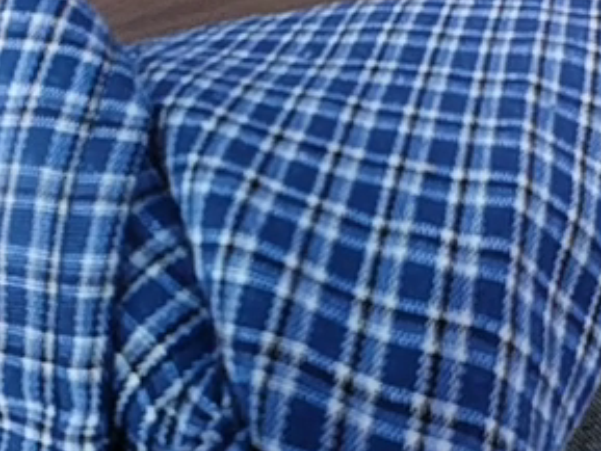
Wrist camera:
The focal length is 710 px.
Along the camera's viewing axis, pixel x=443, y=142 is 9 centimeters out.
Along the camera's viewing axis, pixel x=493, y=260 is 8 centimeters out.
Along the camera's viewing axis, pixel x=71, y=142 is 8 centimeters out.
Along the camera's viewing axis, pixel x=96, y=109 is 9 centimeters out.
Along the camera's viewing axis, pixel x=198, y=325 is 8 centimeters out.
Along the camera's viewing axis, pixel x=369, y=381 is 7 centimeters out.
